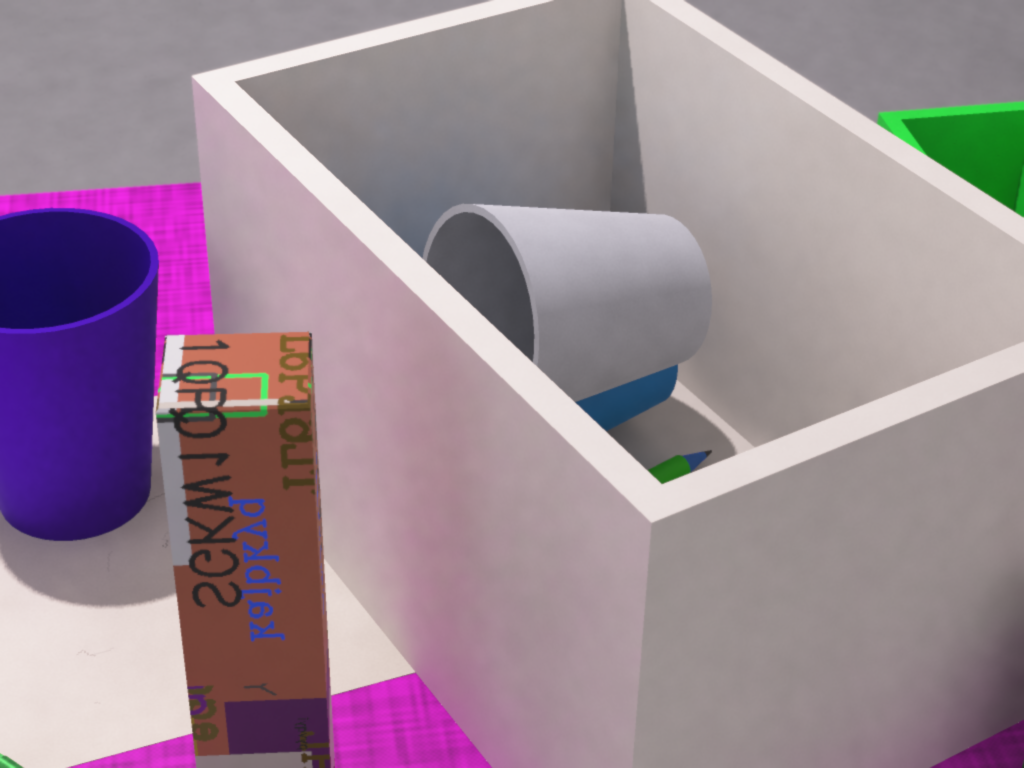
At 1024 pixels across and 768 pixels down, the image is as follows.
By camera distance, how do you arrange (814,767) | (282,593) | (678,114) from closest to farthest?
(282,593) < (814,767) < (678,114)

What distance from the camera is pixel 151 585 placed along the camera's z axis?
2.453 ft

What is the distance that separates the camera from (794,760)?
2.055 feet

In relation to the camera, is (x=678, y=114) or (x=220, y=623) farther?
(x=678, y=114)

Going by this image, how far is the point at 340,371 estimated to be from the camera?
2.248 ft

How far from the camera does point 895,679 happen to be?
634 mm

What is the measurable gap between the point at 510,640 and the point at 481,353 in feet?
0.338

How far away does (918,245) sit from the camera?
2.250 ft

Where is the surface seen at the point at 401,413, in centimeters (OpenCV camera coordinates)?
(-3.7, 1.0, 64.9)

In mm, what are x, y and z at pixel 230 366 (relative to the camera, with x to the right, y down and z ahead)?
(-79, -5, 542)

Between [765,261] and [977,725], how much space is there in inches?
7.94

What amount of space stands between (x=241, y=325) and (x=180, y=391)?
23.2 cm

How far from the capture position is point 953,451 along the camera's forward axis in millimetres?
582

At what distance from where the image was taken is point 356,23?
2916mm

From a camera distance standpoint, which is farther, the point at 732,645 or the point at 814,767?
the point at 814,767

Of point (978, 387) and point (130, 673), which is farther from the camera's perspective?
point (130, 673)

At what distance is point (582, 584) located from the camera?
56.9cm

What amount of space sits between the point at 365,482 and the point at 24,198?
1.203ft

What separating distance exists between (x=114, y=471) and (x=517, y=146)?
216 millimetres

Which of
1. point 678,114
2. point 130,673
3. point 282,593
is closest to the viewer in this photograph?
point 282,593

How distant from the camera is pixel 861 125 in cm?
70.3

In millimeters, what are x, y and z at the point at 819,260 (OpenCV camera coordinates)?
(118, -47, 739)

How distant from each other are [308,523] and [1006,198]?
19.49 inches
